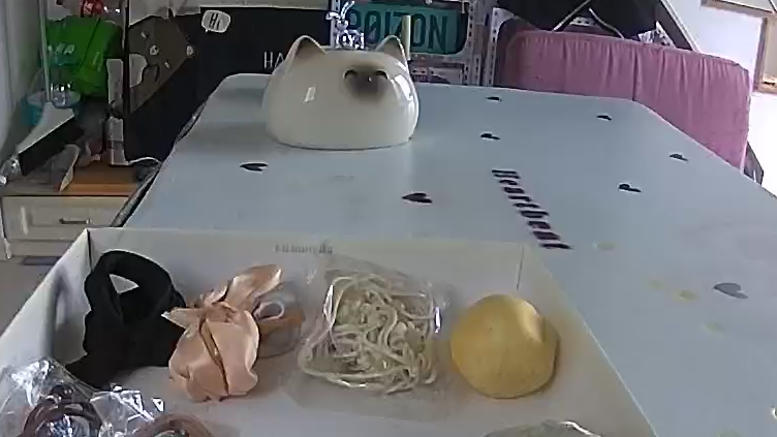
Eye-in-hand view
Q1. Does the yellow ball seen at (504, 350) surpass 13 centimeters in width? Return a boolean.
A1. false

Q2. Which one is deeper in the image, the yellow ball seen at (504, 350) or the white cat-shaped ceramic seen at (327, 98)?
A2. I think the white cat-shaped ceramic.

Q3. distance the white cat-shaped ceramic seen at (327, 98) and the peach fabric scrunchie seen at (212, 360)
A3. The distance is about 51.4 centimeters.

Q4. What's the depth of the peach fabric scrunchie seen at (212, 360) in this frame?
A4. Its depth is about 36.3 centimeters.

